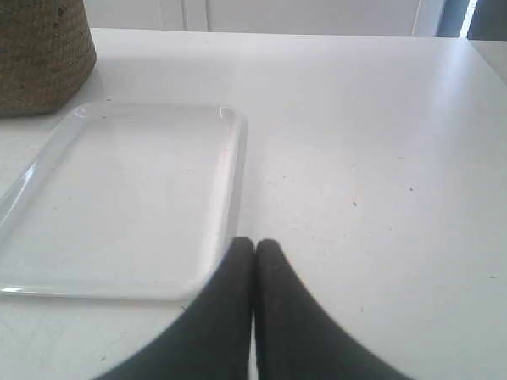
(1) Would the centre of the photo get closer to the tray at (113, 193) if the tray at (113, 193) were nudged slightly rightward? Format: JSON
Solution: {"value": "yes"}
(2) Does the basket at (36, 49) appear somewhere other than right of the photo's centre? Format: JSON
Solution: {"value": "yes"}
